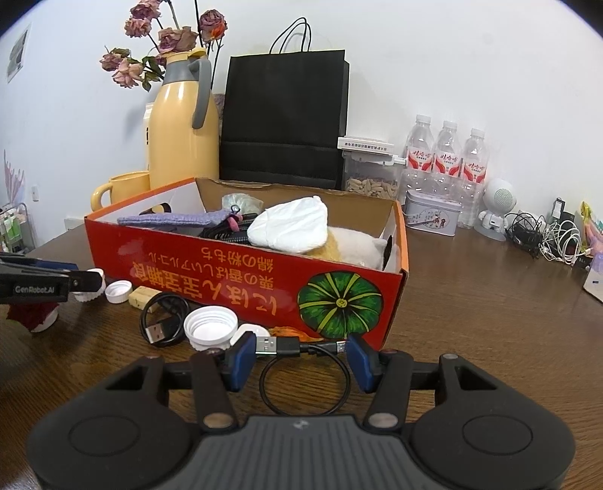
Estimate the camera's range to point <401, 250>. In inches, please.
Roughly 7.9 in
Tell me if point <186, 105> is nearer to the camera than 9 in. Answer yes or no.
No
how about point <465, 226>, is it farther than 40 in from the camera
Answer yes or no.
No
